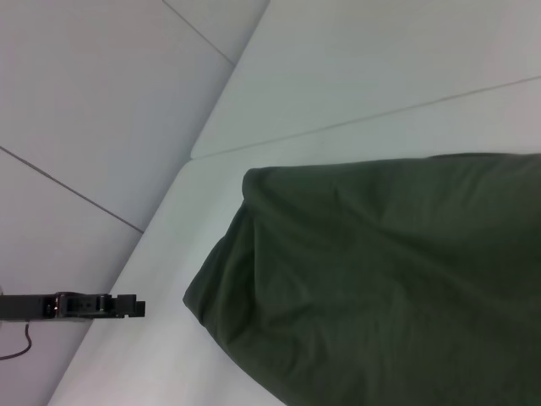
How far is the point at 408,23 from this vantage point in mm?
630

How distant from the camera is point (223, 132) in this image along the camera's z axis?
895mm

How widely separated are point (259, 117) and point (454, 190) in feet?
1.56

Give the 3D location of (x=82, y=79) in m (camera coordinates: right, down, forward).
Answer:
(-0.328, -0.213, 0.876)

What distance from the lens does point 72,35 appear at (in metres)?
0.86

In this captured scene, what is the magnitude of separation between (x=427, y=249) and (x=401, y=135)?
0.15m

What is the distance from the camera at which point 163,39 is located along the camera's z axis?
95.7 cm

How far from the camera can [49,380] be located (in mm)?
846

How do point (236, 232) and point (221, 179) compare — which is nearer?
point (236, 232)

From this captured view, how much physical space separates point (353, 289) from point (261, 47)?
658 mm

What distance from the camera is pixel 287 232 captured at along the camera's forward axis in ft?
1.75

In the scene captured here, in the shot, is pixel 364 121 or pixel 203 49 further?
pixel 203 49

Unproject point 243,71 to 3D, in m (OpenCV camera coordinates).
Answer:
(-0.063, -0.257, 0.989)

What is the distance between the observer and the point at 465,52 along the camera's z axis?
1.700 feet

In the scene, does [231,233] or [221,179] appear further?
[221,179]

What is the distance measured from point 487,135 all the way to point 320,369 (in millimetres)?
241

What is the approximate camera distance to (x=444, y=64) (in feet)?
1.75

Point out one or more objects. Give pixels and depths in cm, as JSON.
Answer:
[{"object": "cloth", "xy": [380, 288], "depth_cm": 42.9}]
